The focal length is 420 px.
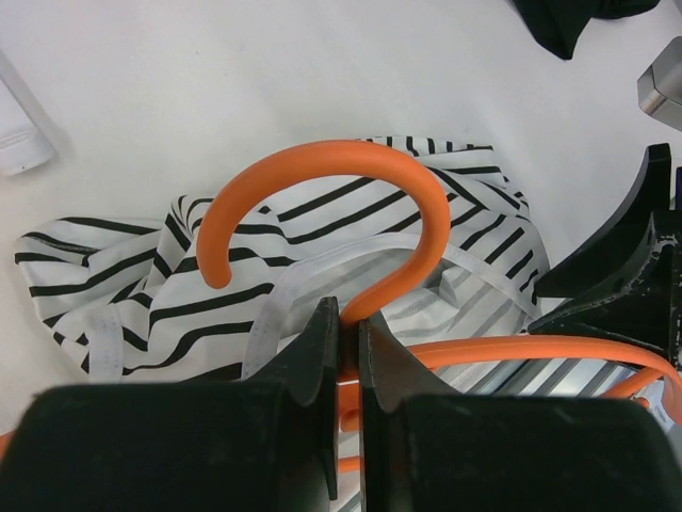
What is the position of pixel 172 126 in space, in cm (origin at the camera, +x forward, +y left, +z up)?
(27.2, 11.5, 8.6)

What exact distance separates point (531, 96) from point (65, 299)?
40.8 centimetres

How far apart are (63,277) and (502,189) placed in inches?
11.90

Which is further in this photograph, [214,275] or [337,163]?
[214,275]

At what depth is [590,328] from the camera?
244 mm

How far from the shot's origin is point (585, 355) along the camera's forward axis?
169 mm

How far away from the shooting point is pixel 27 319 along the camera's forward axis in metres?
0.23

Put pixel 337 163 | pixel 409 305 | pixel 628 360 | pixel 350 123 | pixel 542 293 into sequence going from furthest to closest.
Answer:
1. pixel 350 123
2. pixel 542 293
3. pixel 409 305
4. pixel 628 360
5. pixel 337 163

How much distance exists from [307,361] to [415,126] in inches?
11.38

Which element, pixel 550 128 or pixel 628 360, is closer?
pixel 628 360

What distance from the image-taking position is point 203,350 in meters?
0.21

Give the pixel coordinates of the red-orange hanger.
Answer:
(320, 160)

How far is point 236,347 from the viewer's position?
0.693ft

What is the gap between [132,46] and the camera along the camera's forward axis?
10.69 inches

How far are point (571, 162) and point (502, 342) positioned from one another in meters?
0.32

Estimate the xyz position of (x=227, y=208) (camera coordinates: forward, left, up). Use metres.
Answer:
(0.087, 0.025, 0.010)

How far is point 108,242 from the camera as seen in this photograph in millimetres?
248

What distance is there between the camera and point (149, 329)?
0.710 feet
